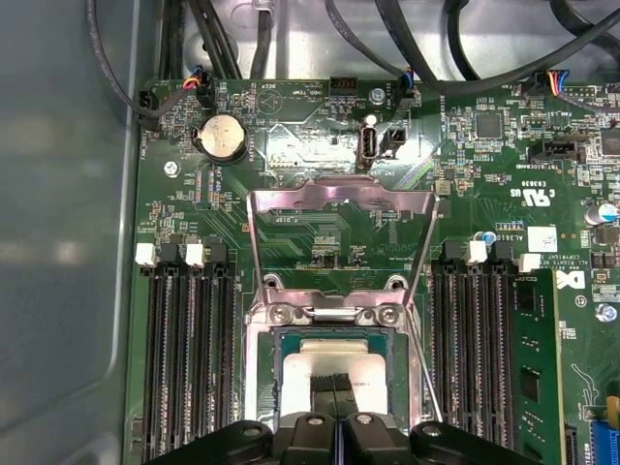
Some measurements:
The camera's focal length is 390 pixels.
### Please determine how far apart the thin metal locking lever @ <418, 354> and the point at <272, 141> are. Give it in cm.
11 cm.

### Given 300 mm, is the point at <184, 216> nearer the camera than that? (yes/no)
Yes.

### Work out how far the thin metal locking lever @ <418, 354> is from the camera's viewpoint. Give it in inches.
7 in.

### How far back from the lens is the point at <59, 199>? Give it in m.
0.13 m.

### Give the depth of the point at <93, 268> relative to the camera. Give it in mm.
148 mm.

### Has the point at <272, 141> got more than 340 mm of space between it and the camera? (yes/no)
No.

